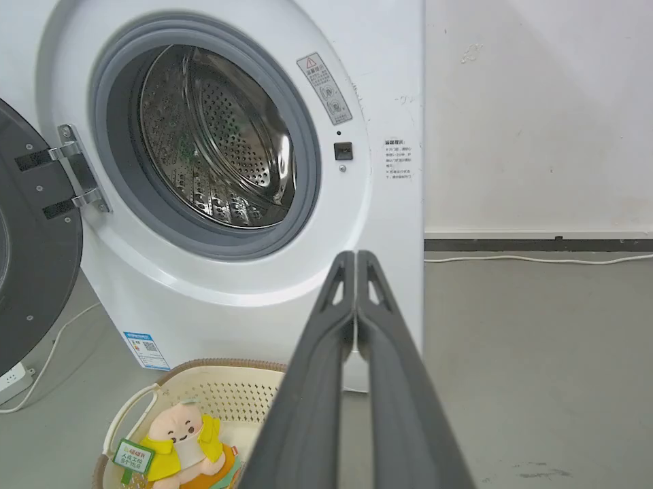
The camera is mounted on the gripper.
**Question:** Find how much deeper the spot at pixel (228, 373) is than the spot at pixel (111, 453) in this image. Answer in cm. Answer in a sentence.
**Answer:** Subtracting the depth of the spot at pixel (111, 453) from that of the spot at pixel (228, 373) gives 12.1 centimeters.

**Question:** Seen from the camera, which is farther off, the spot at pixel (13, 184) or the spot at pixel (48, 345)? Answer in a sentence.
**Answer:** In terms of distance to the camera, between the spot at pixel (13, 184) and the spot at pixel (48, 345) the larger belongs to the spot at pixel (48, 345).

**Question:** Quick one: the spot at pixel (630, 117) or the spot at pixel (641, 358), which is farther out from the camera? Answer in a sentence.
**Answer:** Depth comparison of the spot at pixel (641, 358) and the spot at pixel (630, 117): the farther is the spot at pixel (630, 117).

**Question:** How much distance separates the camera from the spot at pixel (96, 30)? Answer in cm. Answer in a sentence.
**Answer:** The spot at pixel (96, 30) is at a depth of 41.7 centimeters.

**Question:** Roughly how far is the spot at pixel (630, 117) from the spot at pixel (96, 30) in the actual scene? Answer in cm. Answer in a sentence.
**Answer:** As the crow flies, the spot at pixel (630, 117) to the spot at pixel (96, 30) is 105.6 centimeters.

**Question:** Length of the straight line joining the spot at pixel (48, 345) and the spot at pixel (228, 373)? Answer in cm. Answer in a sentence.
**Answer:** The Euclidean distance from the spot at pixel (48, 345) to the spot at pixel (228, 373) measures 69.4 centimeters.

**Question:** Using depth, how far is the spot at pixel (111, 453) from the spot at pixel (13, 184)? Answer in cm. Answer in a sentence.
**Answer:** Taking depth into account, the spot at pixel (111, 453) and the spot at pixel (13, 184) are 38.9 centimeters apart.

